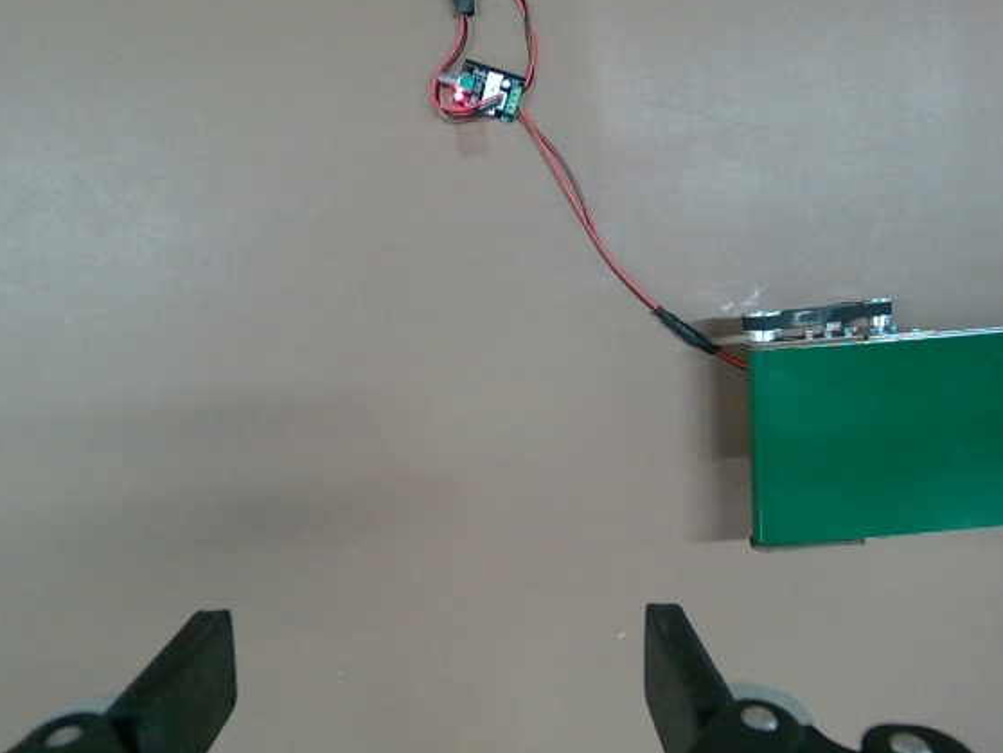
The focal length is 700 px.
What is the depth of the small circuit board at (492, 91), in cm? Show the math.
Physical size ≈ 4.9 cm
Edge pixels: (456, 80), (518, 100)
Size in the image = √((518 - 456)² + (100 - 80)²) = 65 px
Depth = focal length × physical size / size in the image = 700 × 4.9 / 65 = 52.8 cm
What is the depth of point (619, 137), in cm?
54.3
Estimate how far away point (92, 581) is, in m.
0.596
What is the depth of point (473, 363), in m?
0.568
